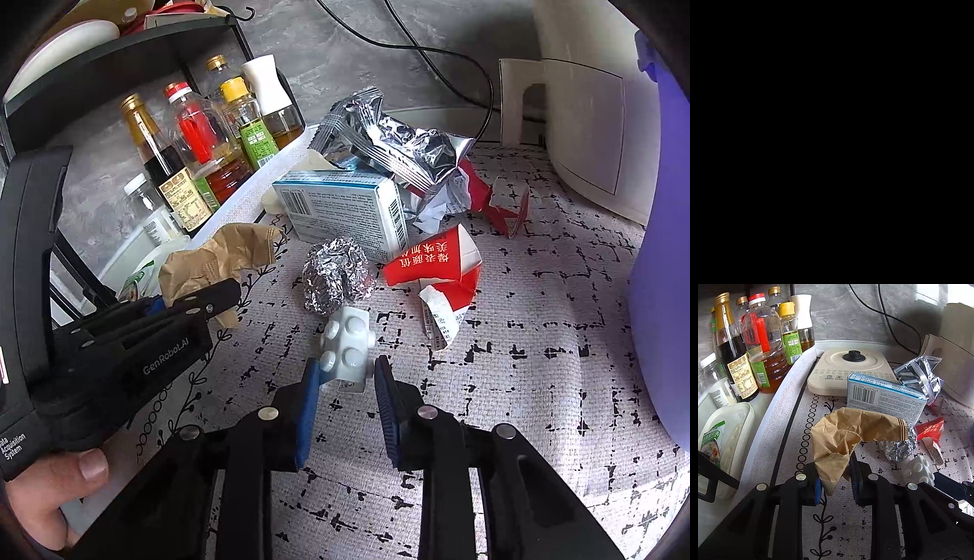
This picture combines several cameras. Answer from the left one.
<question>Report the point-to-point distance between the red paper carton at column 435, row 263 and the foil ball at column 334, row 276. I need it in centimetres. Leave out the unit.</question>
<answer>6.0</answer>
<question>Which of the patterned mat at column 517, row 365 and the blue-white box at column 345, row 207 is at the front, depth-wise?</question>
<answer>patterned mat</answer>
<question>How far away does the foil ball at column 334, row 276 sit from the point where this was shot? I need it in centimetres. Leave out the unit.</question>
<answer>15.0</answer>
<question>Compute the depth of the white blister pack at column 346, row 345 in camera coordinates. I need it in centimetres. Leave out the unit.</question>
<answer>12.4</answer>
<question>Estimate the camera's range to the silver foil wrapper at column 387, row 138. I need it in centimetres. Leave out the unit.</question>
<answer>12.9</answer>
